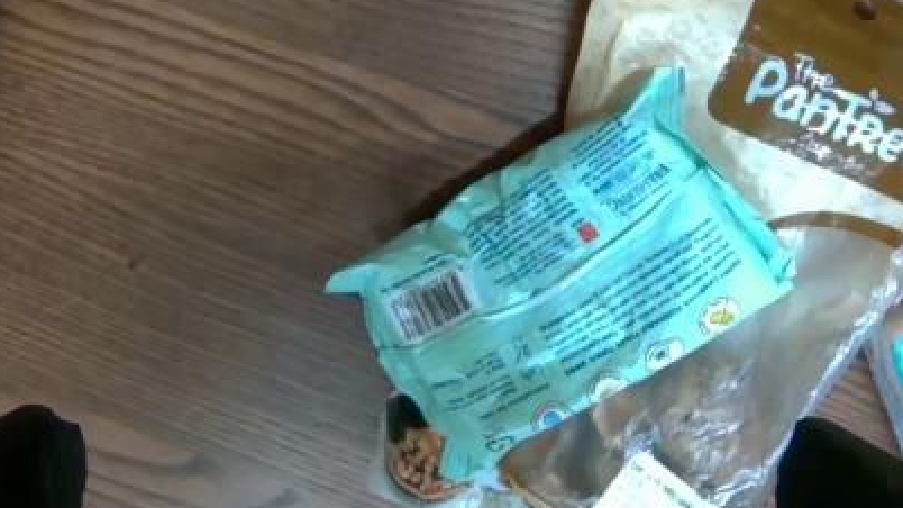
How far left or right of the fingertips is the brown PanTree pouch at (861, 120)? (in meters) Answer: Roughly 0.125 m to the right.
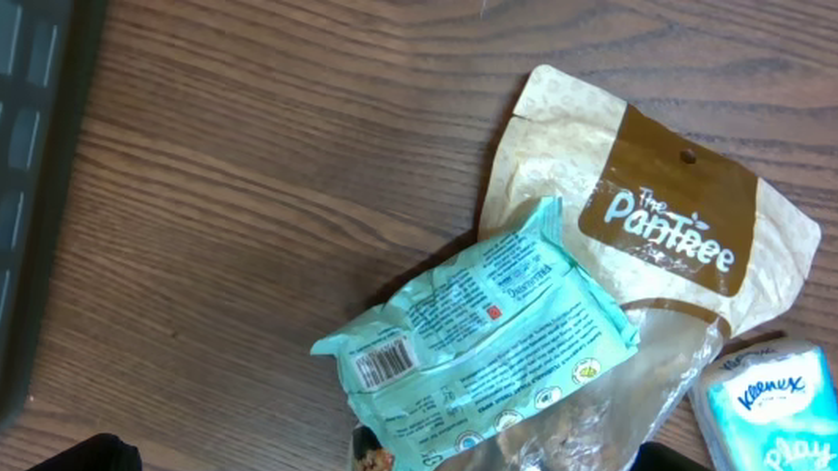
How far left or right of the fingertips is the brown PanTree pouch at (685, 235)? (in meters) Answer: Roughly 0.126 m to the right.
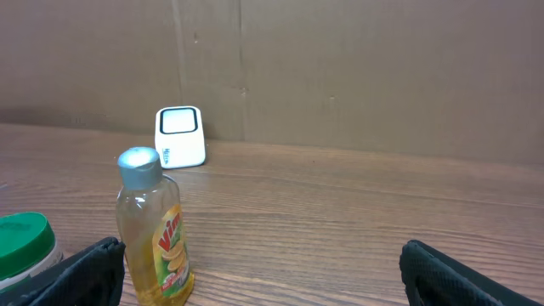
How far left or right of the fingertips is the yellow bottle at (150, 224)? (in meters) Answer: Roughly 0.099 m to the left.
